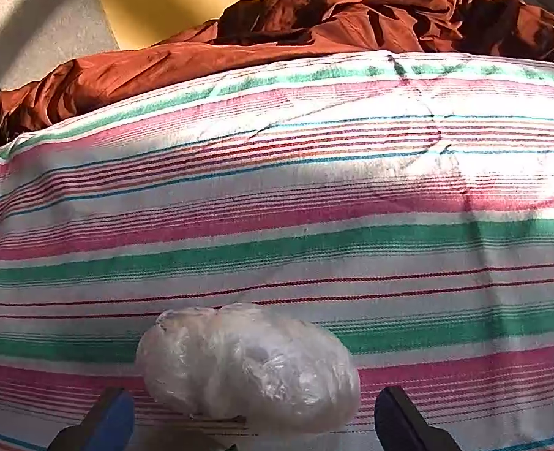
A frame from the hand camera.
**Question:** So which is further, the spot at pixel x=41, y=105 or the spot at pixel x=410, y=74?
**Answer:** The spot at pixel x=41, y=105.

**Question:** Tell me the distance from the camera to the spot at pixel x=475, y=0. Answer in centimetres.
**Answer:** 37.0 centimetres.

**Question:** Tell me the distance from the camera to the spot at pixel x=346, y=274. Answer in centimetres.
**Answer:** 16.1 centimetres.

